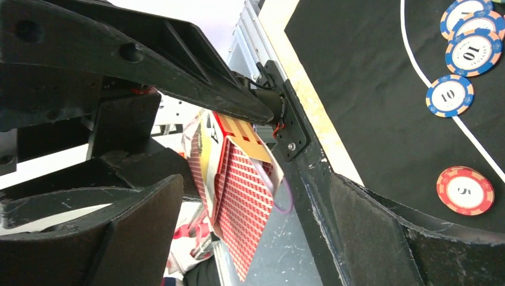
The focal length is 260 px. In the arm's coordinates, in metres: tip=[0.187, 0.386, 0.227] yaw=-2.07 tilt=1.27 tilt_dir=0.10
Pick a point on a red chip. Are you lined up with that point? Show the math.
Red chip: at (465, 190)
Going straight down, the gripper lands at: (253, 192)
Error right in the picture ≈ 0.022 m
Error up in the picture ≈ -0.006 m
Picture right, in the arm's axes = (cos(yaw), sin(yaw)) = (cos(-2.07), sin(-2.07)) = (-0.479, -0.878)
Picture up, in the arm's axes = (-sin(yaw), cos(yaw)) = (0.878, -0.479)
Move = error right × picture right + error up × picture up = 0.022 × (-0.479, -0.878) + (-0.006) × (0.878, -0.479) = (-0.016, -0.016) m
New position = tip + move = (0.187, 0.386) + (-0.016, -0.016) = (0.171, 0.370) m
Distance to move = √((-0.016)² + (-0.016)²) = 0.023 m
Lined up (within 0.02 m)? 0.023 ≥ 0.02, so no
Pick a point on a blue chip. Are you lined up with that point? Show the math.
Blue chip: at (449, 95)
Going straight down, the gripper lands at: (253, 192)
Error right in the picture ≈ 0.014 m
Error up in the picture ≈ 0.083 m
Picture right, in the arm's axes = (cos(yaw), sin(yaw)) = (cos(-2.07), sin(-2.07)) = (-0.479, -0.878)
Picture up, in the arm's axes = (-sin(yaw), cos(yaw)) = (0.878, -0.479)
Move = error right × picture right + error up × picture up = 0.014 × (-0.479, -0.878) + 0.083 × (0.878, -0.479) = (0.066, -0.052) m
New position = tip + move = (0.187, 0.386) + (0.066, -0.052) = (0.253, 0.334) m
Distance to move = √(0.066² + (-0.052)²) = 0.084 m
Lined up (within 0.02 m)? 0.084 ≥ 0.02, so no
